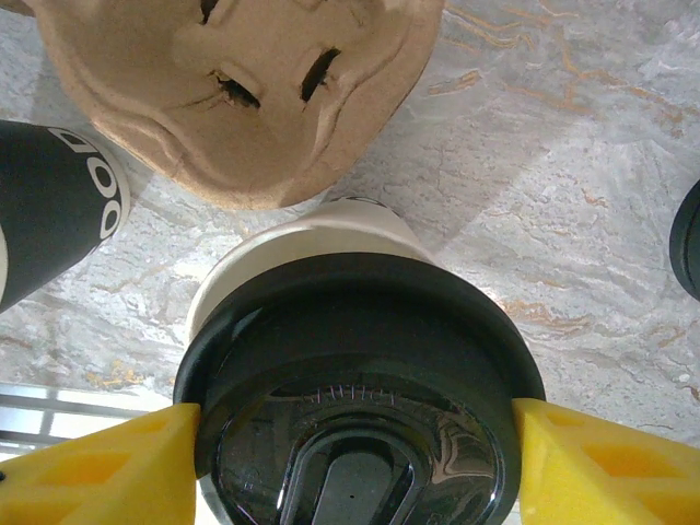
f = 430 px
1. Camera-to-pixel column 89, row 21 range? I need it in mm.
129 mm
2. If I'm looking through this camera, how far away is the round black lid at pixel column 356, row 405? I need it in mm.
82 mm
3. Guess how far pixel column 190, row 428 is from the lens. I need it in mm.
86 mm
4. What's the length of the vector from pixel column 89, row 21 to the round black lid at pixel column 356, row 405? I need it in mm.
138 mm
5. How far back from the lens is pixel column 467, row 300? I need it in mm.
86 mm
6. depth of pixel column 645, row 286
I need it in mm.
223 mm
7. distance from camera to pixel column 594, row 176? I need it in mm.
207 mm
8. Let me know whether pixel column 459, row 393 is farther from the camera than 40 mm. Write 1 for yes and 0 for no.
1
